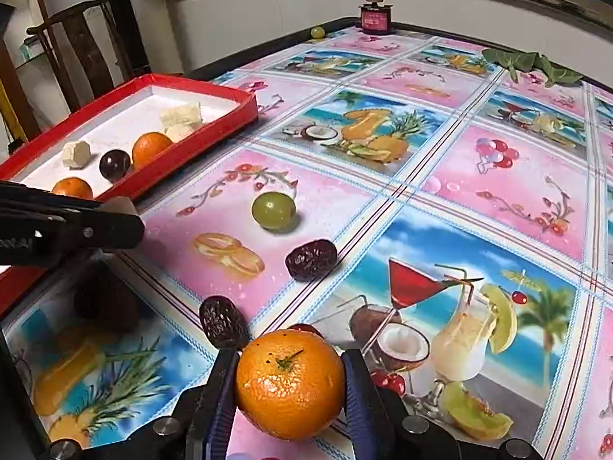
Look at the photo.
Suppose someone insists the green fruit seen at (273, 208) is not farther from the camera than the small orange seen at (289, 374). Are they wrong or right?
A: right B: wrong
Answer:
B
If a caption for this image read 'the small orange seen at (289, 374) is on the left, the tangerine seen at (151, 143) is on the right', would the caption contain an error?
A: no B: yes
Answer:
B
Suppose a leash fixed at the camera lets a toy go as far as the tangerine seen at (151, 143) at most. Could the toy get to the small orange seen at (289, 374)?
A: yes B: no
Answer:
A
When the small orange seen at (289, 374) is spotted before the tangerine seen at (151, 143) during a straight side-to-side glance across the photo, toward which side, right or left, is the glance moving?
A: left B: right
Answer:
A
